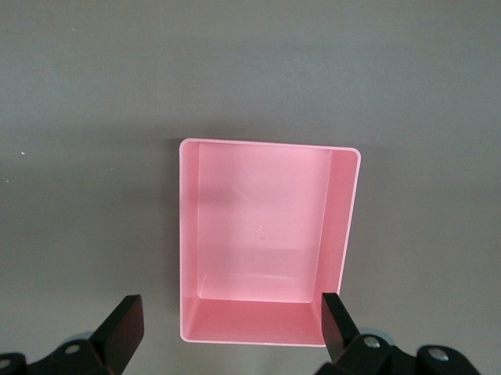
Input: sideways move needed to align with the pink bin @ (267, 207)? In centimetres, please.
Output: right by 4.0 cm
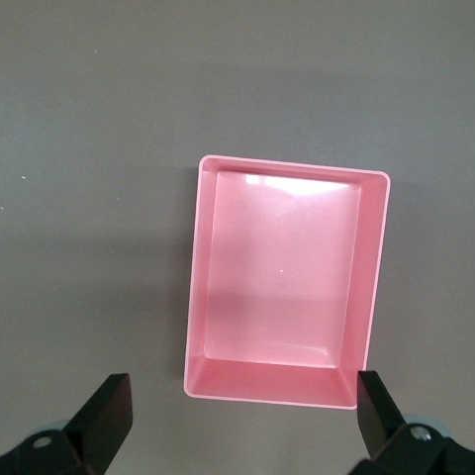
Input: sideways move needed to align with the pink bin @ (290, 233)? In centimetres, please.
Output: right by 4.7 cm
